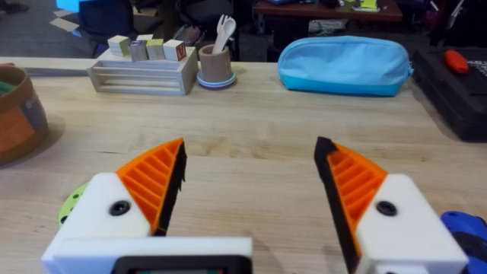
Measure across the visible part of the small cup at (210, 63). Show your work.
Real size ~ 5.5 cm
Edges: (201, 65), (229, 61)
Size in the image = sqrt((229 - 201)**2 + (65 - 61)**2) = 28 px
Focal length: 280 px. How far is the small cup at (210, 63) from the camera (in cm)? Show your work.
Distance = focal length * real size / size in the image = 280 * 5.5 / 28 = 55.0 cm
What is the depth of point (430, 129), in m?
0.445
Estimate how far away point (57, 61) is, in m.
0.662
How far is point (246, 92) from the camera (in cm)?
54.0
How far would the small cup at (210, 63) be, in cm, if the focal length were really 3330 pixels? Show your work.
Distance = focal length * real size / size in the image = 3330 * 5.5 / 28 = 654.1 cm
